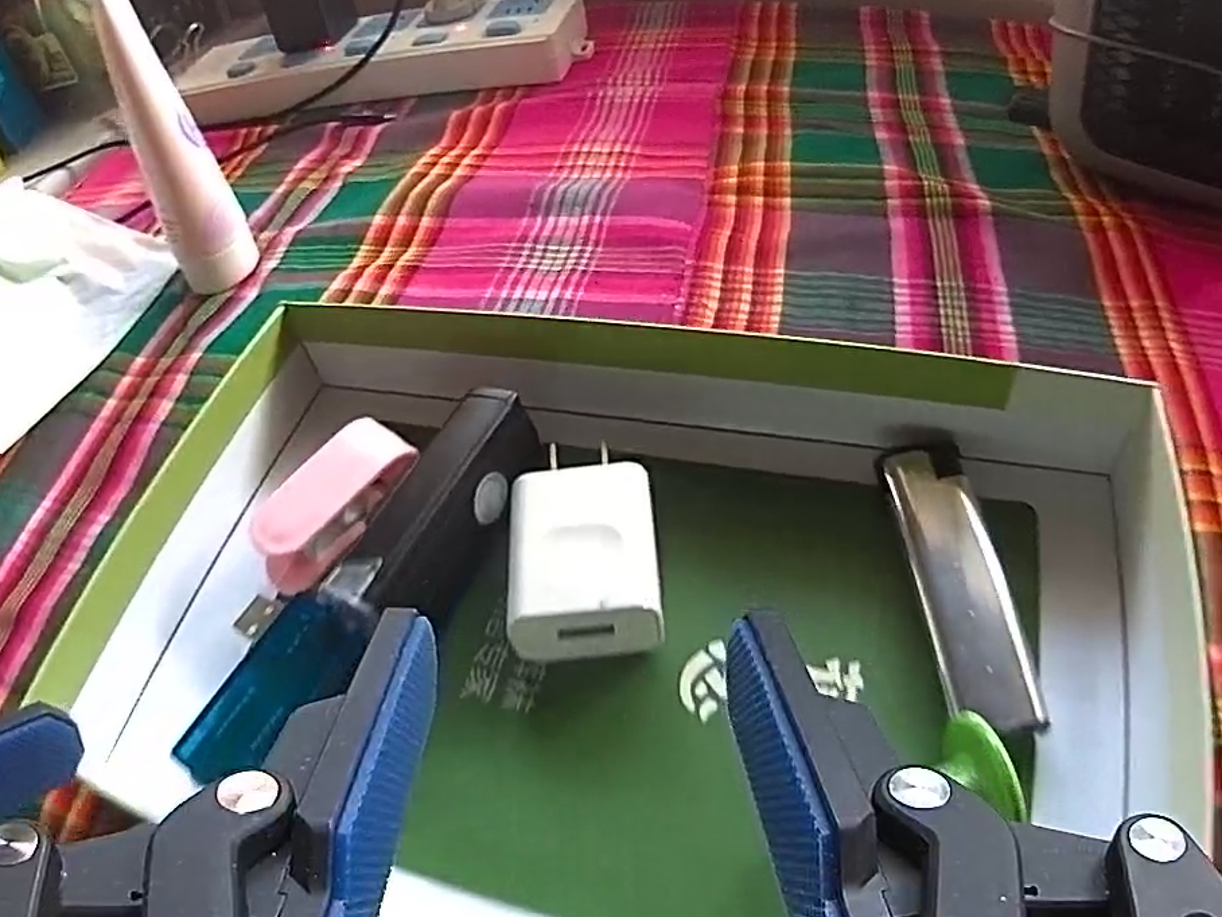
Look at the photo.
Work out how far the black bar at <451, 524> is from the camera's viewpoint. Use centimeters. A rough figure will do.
Around 19 cm.
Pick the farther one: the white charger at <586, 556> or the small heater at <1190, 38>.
The small heater, it's more distant.
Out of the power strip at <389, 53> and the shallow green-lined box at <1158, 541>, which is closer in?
Pretty sure it's the shallow green-lined box.
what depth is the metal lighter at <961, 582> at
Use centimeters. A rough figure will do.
17 cm from the camera.
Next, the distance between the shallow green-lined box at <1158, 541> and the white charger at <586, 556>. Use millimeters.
About 131 mm, straight-line.
